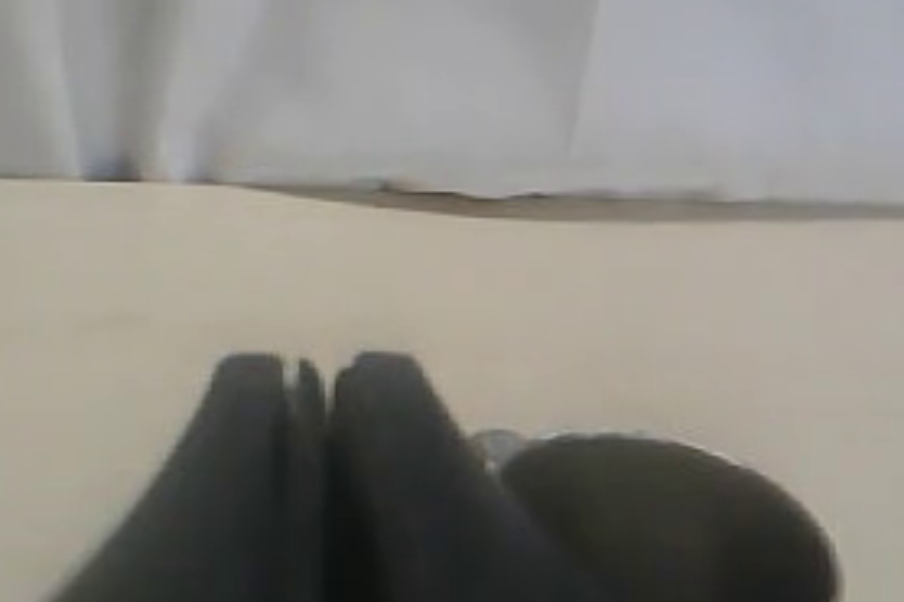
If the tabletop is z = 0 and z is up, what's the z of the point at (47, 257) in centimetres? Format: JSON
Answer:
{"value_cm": 0.0}
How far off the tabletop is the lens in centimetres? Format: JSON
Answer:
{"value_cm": 30.1}
